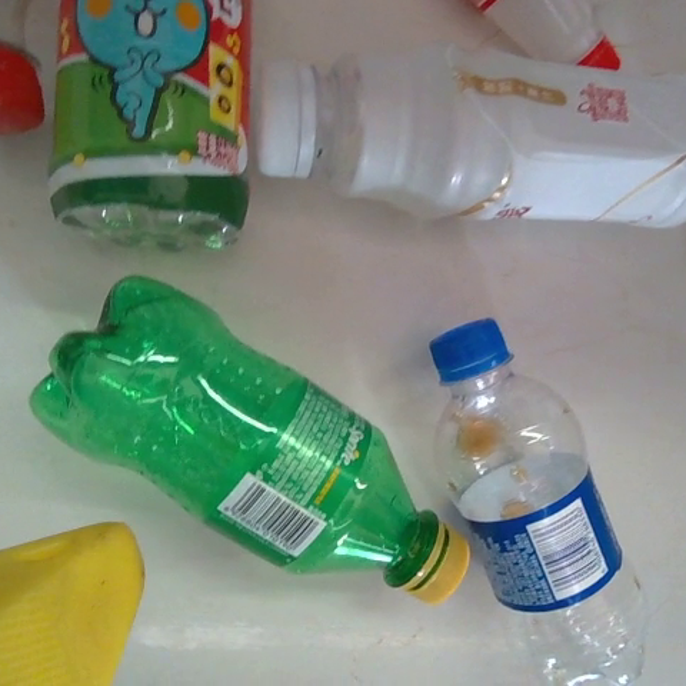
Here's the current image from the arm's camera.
### What is the longest dimension of the green bottle? Round it.
The real-world length of the green bottle comes to approximately 16 cm.

